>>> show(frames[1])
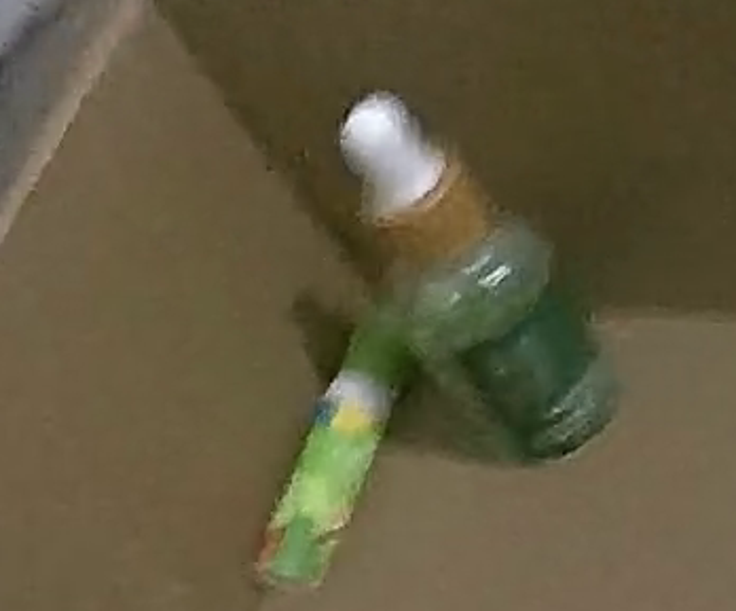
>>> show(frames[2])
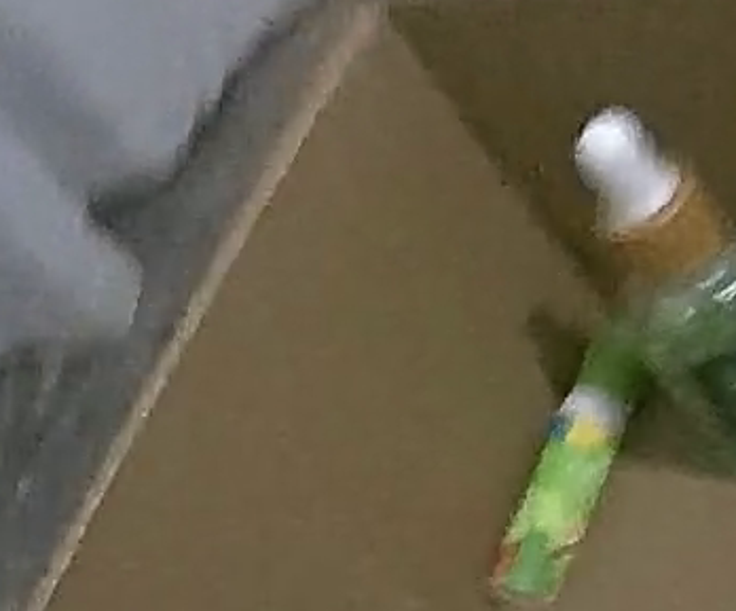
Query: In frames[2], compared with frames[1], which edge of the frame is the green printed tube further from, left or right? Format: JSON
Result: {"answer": "left"}
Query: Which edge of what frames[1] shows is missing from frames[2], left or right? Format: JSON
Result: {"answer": "right"}
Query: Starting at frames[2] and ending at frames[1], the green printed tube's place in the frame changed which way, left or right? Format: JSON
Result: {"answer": "left"}
